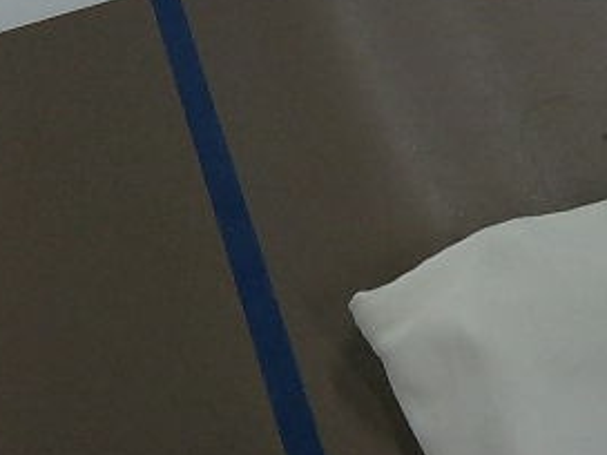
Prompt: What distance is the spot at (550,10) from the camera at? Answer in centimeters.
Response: 35.0 cm

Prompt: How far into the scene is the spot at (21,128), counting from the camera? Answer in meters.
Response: 0.355 m

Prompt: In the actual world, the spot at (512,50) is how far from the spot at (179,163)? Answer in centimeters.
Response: 11.7 cm

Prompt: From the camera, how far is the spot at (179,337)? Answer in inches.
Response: 12.4 in

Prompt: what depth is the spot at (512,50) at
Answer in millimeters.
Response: 345 mm

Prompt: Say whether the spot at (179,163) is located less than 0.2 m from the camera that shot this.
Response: nope

